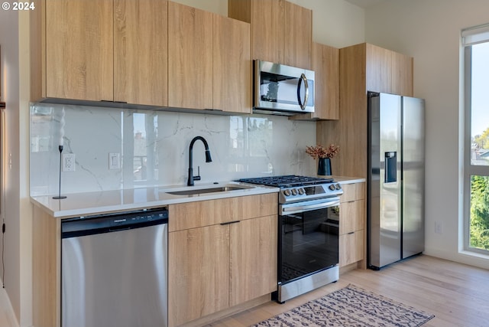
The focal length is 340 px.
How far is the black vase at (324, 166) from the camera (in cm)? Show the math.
Opposite edges: (324, 157), (324, 175)
True size ≈ 19.7 cm
Size in pixels = 175 − 157 = 18 px
Depth = focal length × true size ÷ size in pixels = 340 × 19.7 ÷ 18 = 372.1 cm
